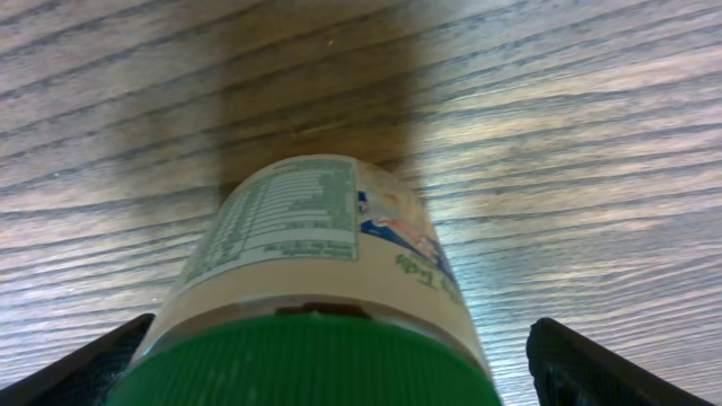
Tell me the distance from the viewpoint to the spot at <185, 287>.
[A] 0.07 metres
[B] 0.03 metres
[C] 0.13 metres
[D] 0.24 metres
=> A
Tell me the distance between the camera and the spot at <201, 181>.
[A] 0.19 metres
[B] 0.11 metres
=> B
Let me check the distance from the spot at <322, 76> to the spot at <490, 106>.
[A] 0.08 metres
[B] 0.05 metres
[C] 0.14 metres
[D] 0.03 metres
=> B
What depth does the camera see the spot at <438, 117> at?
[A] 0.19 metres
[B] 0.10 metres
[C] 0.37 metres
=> B
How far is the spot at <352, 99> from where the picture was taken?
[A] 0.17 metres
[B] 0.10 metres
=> B
